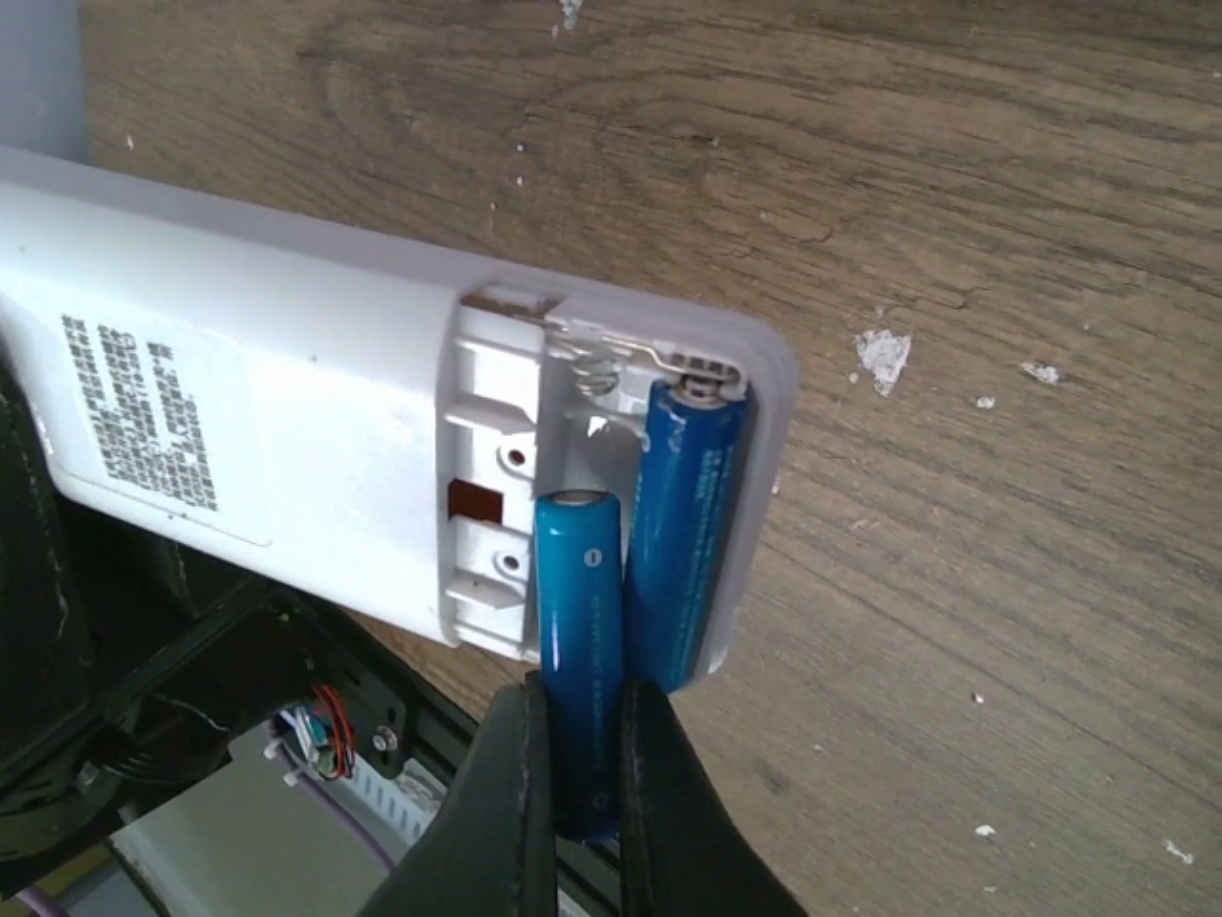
From the lens, the blue battery @ (579,572) is about 3.3 inches away.
Based on the photo, the length of the blue battery @ (579,572) is estimated at 1.7 inches.
